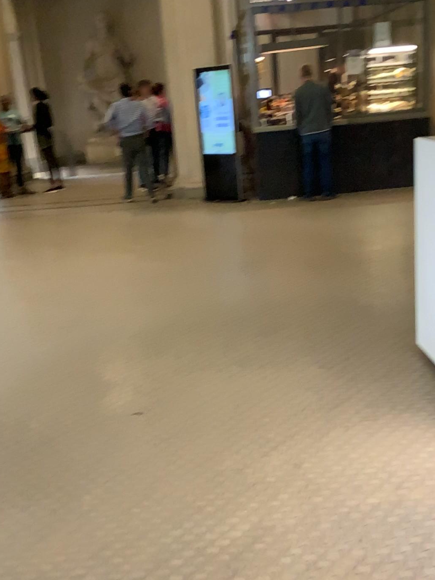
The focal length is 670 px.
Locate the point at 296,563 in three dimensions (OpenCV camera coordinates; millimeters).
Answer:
(255, 881, 2128)

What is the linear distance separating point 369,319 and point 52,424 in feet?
7.08

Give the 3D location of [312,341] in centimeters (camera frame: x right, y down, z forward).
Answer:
(58, 32, 406)

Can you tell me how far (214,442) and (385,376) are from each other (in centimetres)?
106

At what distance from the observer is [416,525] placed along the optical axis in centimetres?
226

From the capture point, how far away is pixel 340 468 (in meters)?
2.65

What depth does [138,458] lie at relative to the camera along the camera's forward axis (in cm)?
286

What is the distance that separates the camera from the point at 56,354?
165 inches

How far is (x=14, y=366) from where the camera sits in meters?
4.04

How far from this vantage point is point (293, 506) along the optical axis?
243 cm

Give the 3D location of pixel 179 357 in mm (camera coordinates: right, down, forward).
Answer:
(-225, 402, 3978)

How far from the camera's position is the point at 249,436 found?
117 inches

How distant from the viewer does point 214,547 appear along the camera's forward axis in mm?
2242

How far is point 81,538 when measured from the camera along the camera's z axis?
235 cm
